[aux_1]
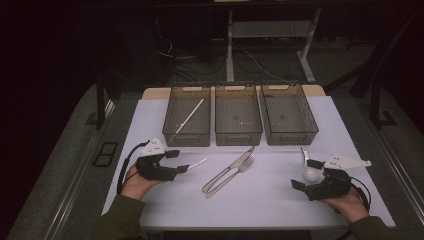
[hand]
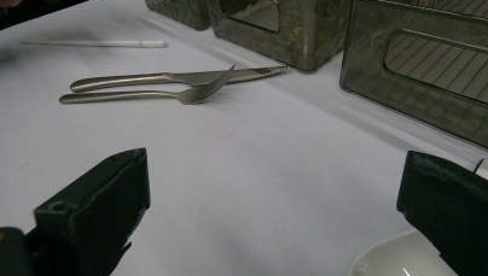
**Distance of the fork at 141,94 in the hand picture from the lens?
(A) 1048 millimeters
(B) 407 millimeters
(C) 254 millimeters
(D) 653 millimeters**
(C) 254 millimeters

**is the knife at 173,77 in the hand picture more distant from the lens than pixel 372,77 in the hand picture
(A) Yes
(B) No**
(A) Yes

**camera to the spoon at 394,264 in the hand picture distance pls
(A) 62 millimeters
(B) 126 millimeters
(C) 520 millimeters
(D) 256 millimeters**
(B) 126 millimeters

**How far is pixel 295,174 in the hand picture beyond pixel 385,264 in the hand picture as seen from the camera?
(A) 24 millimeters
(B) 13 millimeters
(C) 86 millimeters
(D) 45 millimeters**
(D) 45 millimeters

